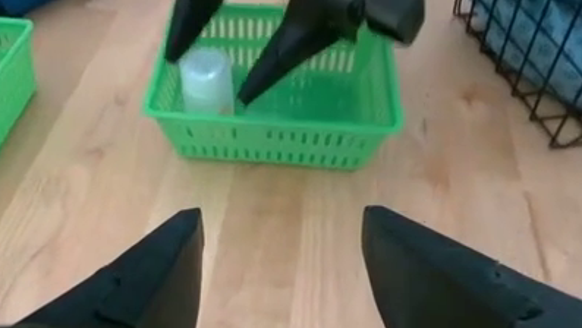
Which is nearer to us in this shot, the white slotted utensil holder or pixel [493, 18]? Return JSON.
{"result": null}

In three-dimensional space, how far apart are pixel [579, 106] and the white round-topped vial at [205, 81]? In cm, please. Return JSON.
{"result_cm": 26.2}

